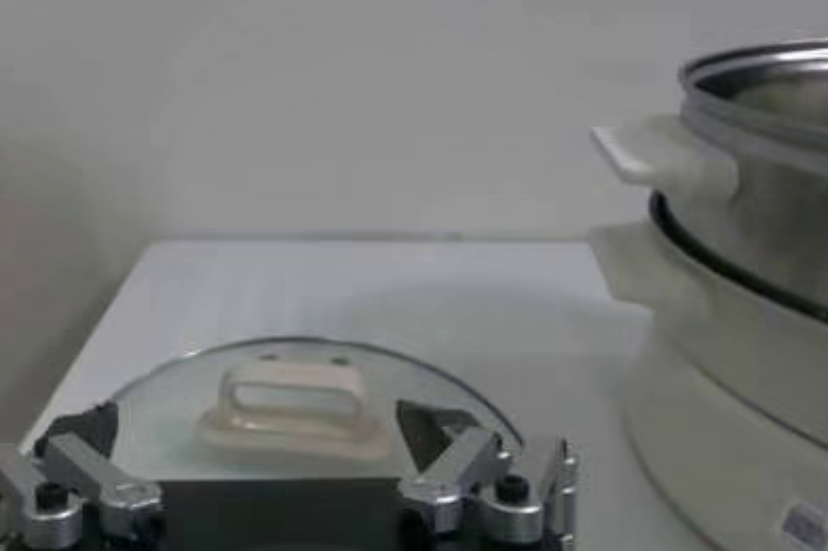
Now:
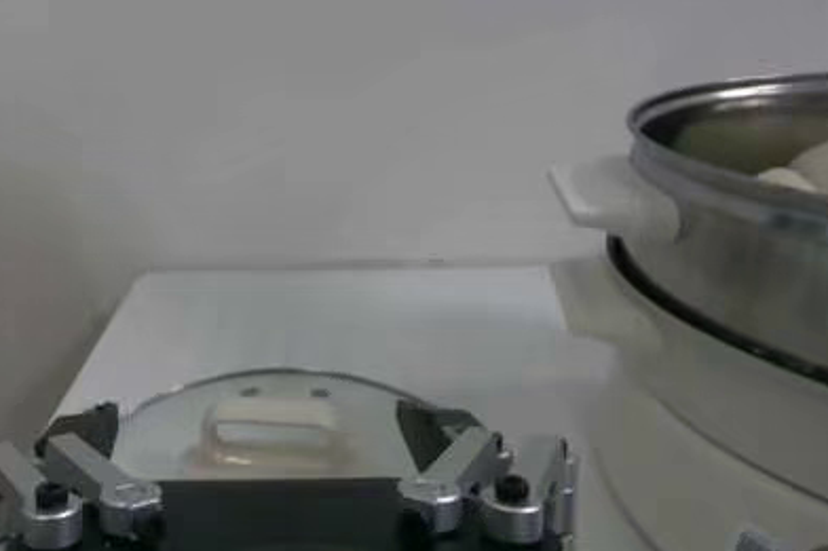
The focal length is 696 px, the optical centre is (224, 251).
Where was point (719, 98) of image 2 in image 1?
[778, 60]
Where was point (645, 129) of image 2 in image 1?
[700, 85]
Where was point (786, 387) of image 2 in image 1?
out of view
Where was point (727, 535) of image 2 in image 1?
[774, 511]
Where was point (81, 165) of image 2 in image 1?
[94, 129]
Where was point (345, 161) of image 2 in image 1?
[366, 130]
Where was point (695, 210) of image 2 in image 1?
[755, 165]
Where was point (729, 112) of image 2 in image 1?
[782, 77]
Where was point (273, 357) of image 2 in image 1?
[289, 326]
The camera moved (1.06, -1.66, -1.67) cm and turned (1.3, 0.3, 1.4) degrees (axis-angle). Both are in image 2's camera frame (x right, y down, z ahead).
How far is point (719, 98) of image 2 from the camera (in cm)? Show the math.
Match in image 1: (778, 60)
Lens distortion: too large to triangulate
Depth ≈ 42.6 cm
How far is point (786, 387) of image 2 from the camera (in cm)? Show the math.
Match in image 1: out of view, so can't triangulate
Depth ≈ 27.8 cm
